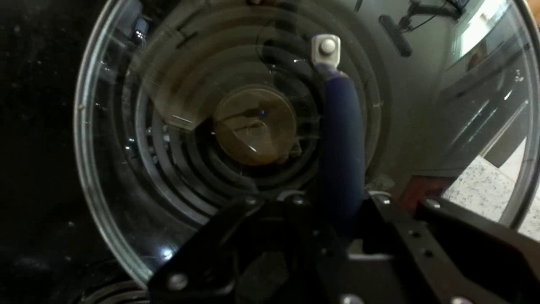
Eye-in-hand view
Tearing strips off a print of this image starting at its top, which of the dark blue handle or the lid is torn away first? The lid.
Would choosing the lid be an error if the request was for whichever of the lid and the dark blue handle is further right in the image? Yes.
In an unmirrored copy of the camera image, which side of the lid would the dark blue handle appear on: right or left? Right.
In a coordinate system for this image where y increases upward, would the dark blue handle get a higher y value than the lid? No.
